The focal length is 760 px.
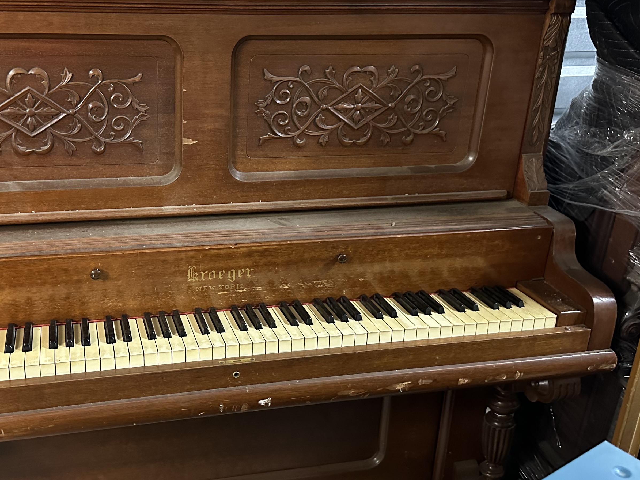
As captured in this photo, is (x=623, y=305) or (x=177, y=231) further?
(x=623, y=305)

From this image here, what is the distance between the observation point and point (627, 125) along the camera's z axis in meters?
2.12

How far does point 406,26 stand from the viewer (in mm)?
1822

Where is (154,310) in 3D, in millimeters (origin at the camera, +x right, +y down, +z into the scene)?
(-381, 161, 1704)

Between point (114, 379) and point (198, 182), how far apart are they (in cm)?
51

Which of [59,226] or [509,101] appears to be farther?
[509,101]

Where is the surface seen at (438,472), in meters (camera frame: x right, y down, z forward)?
(0.37, 0.73, 2.43)

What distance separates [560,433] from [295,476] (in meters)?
0.84

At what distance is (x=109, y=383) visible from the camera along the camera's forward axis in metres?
1.53

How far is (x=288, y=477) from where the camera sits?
2256 millimetres

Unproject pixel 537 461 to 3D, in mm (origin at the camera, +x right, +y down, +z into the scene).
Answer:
(694, 714, 2528)

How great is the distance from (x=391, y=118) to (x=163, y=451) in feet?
3.60

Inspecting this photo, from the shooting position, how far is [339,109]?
185cm

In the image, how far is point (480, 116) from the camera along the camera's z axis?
1978mm

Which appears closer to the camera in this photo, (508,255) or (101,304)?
(101,304)

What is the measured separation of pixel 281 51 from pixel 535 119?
71cm

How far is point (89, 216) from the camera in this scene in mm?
1697

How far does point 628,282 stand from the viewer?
6.78 ft

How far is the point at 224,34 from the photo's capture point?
1669mm

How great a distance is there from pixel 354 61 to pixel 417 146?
287 mm

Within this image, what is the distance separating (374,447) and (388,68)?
116 cm
